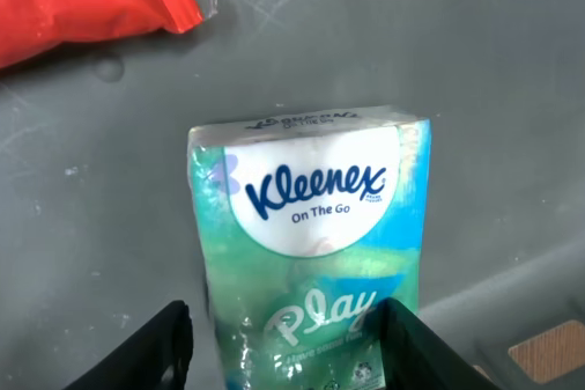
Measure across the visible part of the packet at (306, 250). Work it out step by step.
Physical size ≈ 4.7 cm
Edge pixels: (203, 253), (418, 248)
Size in pixels = √((418 - 203)² + (253 - 248)²) = 215 px
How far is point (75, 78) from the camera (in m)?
0.082
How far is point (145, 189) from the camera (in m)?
0.093
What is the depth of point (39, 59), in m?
0.079
